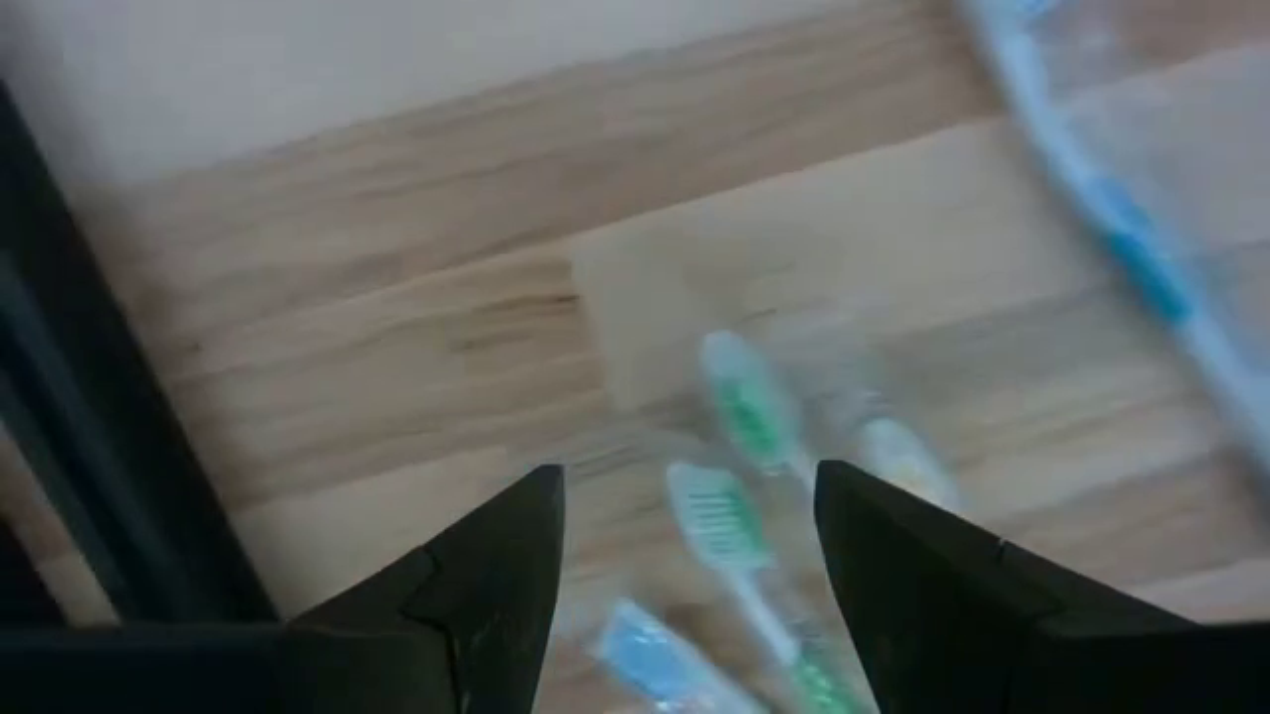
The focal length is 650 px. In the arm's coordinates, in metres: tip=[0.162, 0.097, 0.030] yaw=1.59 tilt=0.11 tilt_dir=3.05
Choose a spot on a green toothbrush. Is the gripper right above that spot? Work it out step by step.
Green toothbrush: at (717, 516)
Going straight down, the gripper lands at: (679, 396)
Error right in the picture ~ 0.009 m
Error up in the picture ~ -0.031 m
Picture right, in the arm's axes = (cos(yaw), sin(yaw)) = (cos(1.59), sin(1.59)) = (-0.019, 1.000)
Picture up, in the arm's axes = (-sin(yaw), cos(yaw)) = (-1.000, -0.019)
Move = error right * picture right + error up * picture up = 0.009 * (-0.019, 1.000) + (-0.031) * (-1.000, -0.019) = (0.031, 0.010) m
New position = tip + move = (0.162, 0.097) + (0.031, 0.010) = (0.193, 0.107) m
Length of the move = sqrt(0.031**2 + 0.010**2) = 0.033 m
Lined up (within 0.02 m)? 0.033 >= 0.02, so no
